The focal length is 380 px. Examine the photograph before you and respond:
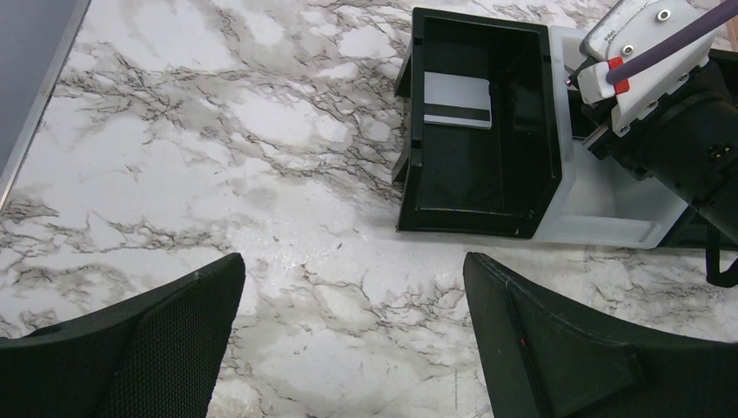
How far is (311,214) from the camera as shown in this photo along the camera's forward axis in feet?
1.106

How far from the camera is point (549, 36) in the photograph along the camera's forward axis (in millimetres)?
321

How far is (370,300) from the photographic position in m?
0.326

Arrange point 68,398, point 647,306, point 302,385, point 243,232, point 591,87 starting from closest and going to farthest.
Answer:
point 68,398 → point 591,87 → point 302,385 → point 243,232 → point 647,306

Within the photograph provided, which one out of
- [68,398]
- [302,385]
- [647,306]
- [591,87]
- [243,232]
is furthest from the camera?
[647,306]

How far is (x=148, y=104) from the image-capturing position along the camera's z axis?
341mm

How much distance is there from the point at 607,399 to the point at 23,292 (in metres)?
0.390

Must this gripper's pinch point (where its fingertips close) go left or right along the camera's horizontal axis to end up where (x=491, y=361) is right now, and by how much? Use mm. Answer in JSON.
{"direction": "right", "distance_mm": 45}

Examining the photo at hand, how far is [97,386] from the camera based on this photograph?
0.068 m

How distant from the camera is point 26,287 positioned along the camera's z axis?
294 millimetres

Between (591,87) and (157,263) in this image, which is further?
(157,263)

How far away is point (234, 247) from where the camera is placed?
1.055 feet

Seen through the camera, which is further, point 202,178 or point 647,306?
point 647,306

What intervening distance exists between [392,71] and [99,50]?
0.909 ft

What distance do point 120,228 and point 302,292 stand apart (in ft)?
0.528

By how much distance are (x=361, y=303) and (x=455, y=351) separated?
9.2cm

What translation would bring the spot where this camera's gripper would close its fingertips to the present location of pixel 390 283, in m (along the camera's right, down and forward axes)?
(0.023, 0.043, 0.183)

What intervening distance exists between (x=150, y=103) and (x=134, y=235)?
0.402 ft

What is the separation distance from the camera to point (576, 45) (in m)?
0.331

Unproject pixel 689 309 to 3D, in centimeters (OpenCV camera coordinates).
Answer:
(31.0, 9.3, 36.4)

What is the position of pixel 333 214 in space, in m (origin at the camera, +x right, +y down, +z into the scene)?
(-0.035, 0.001, 0.340)

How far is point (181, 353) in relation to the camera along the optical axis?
9.8 centimetres

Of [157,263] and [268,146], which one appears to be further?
[268,146]

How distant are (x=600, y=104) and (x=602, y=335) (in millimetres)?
225

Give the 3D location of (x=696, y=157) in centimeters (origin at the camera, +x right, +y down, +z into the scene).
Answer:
(19.4, -3.4, 22.3)

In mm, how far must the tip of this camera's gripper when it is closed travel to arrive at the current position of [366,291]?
185

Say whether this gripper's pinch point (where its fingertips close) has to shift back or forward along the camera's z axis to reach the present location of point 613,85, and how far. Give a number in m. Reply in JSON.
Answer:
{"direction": "forward", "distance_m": 0.056}
